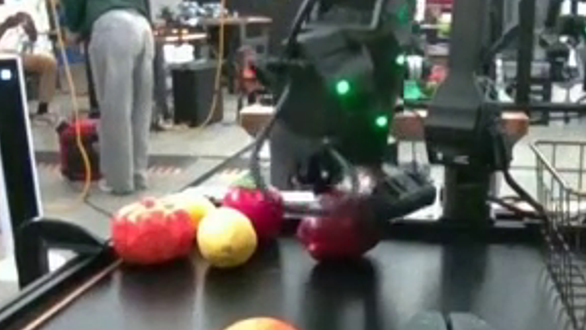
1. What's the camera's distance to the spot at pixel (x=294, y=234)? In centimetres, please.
Approx. 76.7 centimetres.
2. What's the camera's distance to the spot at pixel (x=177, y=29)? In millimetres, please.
Approx. 5403 millimetres.
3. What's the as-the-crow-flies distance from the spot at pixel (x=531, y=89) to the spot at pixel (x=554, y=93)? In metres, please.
Approx. 0.109 metres.
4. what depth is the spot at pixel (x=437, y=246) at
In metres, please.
Approx. 0.711 metres.
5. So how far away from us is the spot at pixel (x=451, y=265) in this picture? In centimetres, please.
Approx. 66.1 centimetres.
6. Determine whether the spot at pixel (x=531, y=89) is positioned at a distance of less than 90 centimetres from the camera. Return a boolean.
False
